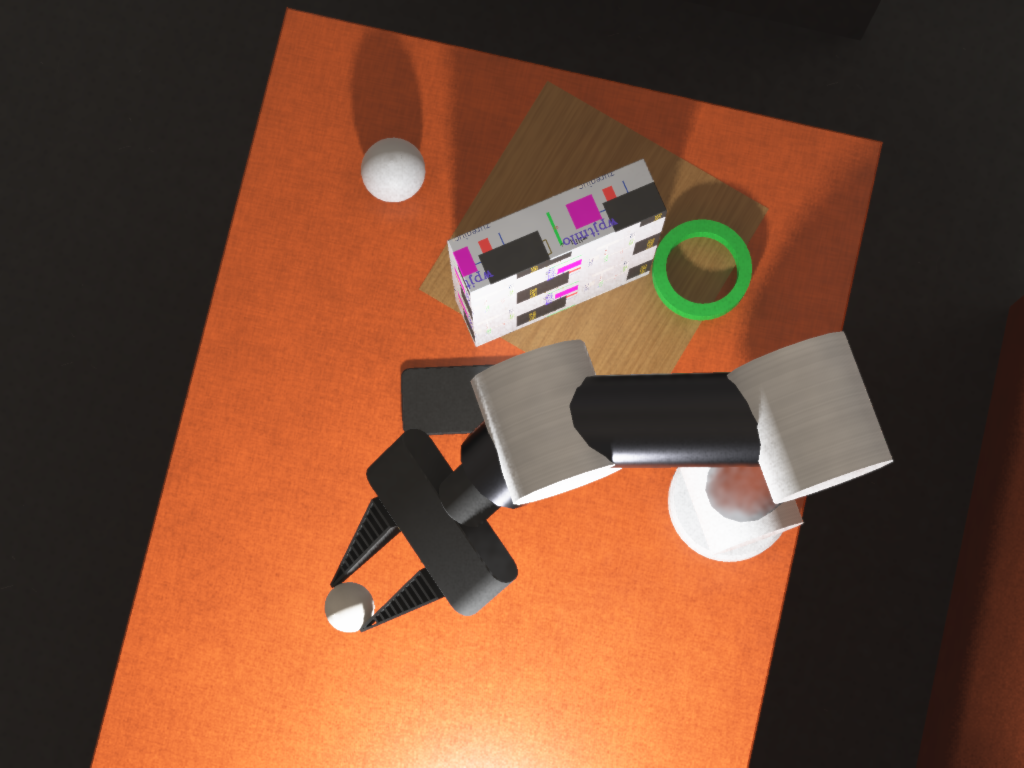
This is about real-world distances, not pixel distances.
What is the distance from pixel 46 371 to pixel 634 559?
103.6 cm

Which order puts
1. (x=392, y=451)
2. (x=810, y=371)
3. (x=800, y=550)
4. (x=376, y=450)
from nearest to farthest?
(x=810, y=371) → (x=392, y=451) → (x=376, y=450) → (x=800, y=550)

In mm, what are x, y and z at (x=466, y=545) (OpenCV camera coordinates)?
(-37, 131, 1797)

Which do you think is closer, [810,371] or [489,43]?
[810,371]

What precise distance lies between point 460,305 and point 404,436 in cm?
46.3

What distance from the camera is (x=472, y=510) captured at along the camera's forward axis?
178.5cm

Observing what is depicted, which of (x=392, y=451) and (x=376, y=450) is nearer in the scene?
(x=392, y=451)

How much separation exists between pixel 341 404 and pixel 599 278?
0.992 ft

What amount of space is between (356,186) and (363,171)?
4.9 centimetres

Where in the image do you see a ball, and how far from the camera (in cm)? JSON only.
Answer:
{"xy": [393, 169], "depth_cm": 227.0}

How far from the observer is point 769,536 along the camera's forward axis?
219.5 centimetres

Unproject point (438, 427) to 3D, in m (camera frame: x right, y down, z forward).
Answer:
(-0.076, 0.045, 2.288)

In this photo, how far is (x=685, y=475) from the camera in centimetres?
216.3

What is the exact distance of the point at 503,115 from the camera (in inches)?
92.38

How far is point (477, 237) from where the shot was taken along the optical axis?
2.030 metres

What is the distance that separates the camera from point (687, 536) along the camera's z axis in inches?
88.37

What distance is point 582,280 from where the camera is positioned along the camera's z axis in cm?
219.5

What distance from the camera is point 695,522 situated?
2246 mm
